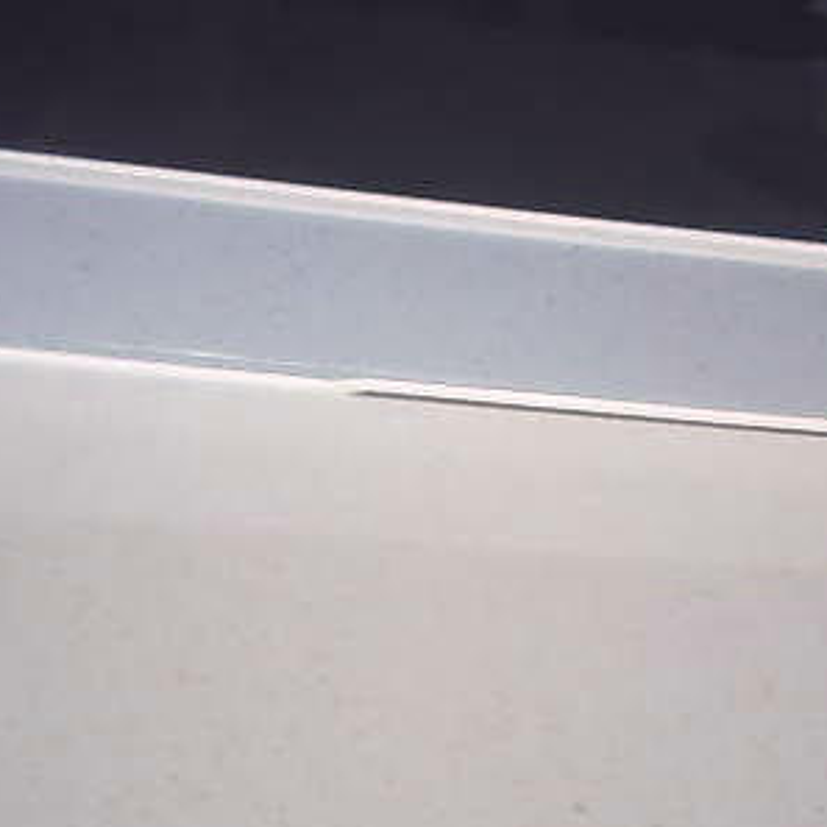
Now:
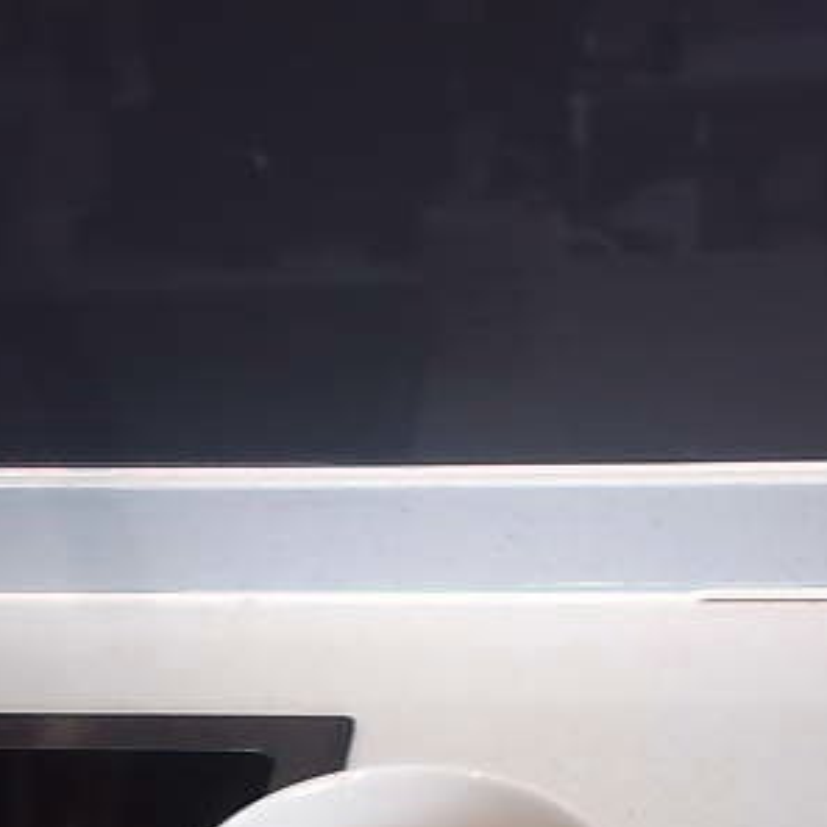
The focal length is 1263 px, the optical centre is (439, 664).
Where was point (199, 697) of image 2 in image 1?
out of view
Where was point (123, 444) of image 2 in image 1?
out of view
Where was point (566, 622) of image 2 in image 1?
[159, 401]
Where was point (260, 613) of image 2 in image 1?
out of view
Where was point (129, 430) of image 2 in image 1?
out of view
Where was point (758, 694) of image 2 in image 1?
[410, 517]
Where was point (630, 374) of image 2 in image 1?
[271, 44]
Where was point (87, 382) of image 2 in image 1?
out of view
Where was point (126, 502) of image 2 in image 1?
out of view
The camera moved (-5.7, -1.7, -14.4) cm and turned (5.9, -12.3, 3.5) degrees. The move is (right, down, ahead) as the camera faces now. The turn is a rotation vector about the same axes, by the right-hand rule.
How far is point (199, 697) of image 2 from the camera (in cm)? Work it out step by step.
In image 1: out of view, so can't triangulate
Depth by eye ≈ 47.8 cm
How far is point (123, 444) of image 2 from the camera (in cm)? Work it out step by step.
In image 1: out of view, so can't triangulate
Depth by eye ≈ 55.2 cm
